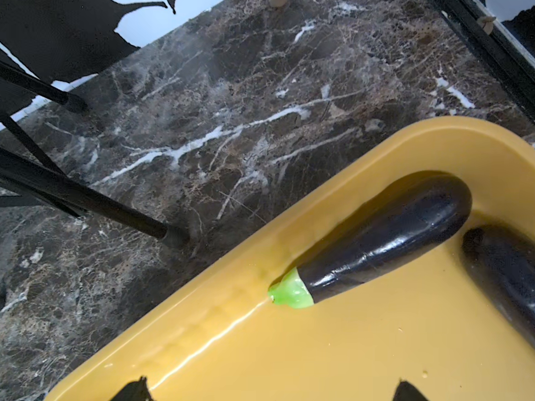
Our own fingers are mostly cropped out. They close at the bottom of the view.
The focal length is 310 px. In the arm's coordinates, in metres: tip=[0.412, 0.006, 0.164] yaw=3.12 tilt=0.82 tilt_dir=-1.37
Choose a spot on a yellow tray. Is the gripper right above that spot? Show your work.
Yellow tray: at (274, 383)
Spot straight below the gripper: (311, 358)
Gap right in the image ≈ -0.029 m
Gap up in the image ≈ -0.018 m
Image right, in the arm's axes = (cos(yaw), sin(yaw)) = (cos(3.12), sin(3.12)) = (-1.000, 0.022)
Image up, in the arm's axes = (-sin(yaw), cos(yaw)) = (-0.022, -1.000)
Move = gap right × image right + gap up × image up = -0.029 × (-1.000, 0.022) + (-0.018) × (-0.022, -1.000) = (0.029, 0.017) m
Goal = tip + move = (0.412, 0.006) + (0.029, 0.017) = (0.441, 0.023) m
Distance to move = √(0.029² + 0.017²) = 0.034 m
Lined up (within 0.02 m)? 0.034 ≥ 0.02, so no
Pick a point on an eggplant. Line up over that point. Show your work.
Eggplant: at (515, 273)
Spot straight below the gripper: (311, 358)
Gap right in the image ≈ 0.131 m
Gap up in the image ≈ 0.051 m
Image right, in the arm's axes = (cos(yaw), sin(yaw)) = (cos(3.12), sin(3.12)) = (-1.000, 0.022)
Image up, in the arm's axes = (-sin(yaw), cos(yaw)) = (-0.022, -1.000)
Move = gap right × image right + gap up × image up = 0.131 × (-1.000, 0.022) + 0.051 × (-0.022, -1.000) = (-0.132, -0.048) m
Goal = tip + move = (0.412, 0.006) + (-0.132, -0.048) = (0.280, -0.042) m
Distance to move = √((-0.132)² + (-0.048)²) = 0.140 m
Already lined up (within 0.02 m)? 0.140 ≥ 0.02, so no
